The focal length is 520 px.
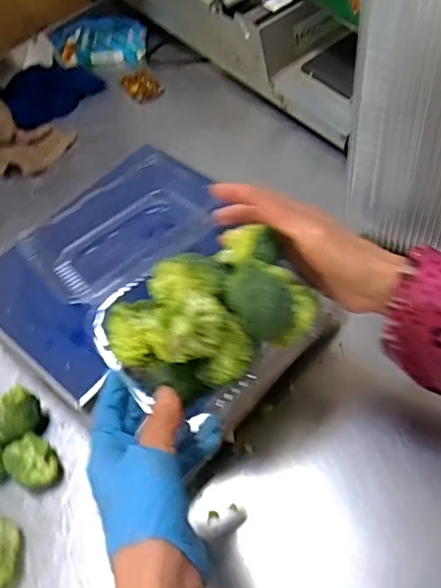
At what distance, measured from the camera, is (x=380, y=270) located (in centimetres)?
37.8

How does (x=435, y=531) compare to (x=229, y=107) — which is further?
(x=229, y=107)

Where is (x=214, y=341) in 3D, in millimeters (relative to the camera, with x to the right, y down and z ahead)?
(-4, 35, 389)

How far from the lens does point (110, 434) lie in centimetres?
34.8

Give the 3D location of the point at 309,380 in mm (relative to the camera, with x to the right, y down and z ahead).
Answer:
(98, 94, 567)

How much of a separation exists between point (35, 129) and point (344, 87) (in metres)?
0.474

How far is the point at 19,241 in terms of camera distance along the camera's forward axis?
0.526 meters

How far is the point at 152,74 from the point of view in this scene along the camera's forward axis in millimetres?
907

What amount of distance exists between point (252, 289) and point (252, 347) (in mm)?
52

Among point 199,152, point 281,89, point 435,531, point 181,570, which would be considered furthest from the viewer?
point 199,152

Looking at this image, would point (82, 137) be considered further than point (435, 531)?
Yes

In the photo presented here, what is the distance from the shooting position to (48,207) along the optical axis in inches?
29.88

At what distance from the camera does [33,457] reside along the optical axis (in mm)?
517

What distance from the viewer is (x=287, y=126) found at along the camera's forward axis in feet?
2.632

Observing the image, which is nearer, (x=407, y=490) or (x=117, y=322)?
(x=117, y=322)

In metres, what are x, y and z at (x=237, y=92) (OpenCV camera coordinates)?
(0.029, -0.331, 0.860)

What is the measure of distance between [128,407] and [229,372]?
0.261 ft

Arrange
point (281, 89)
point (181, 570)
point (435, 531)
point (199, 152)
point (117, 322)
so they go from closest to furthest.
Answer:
point (181, 570) → point (117, 322) → point (435, 531) → point (281, 89) → point (199, 152)

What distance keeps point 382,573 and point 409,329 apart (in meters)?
0.226

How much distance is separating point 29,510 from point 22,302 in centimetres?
20.5

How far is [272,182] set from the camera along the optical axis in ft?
2.831

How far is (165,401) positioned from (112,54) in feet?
2.553

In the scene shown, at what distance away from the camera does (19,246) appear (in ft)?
1.714
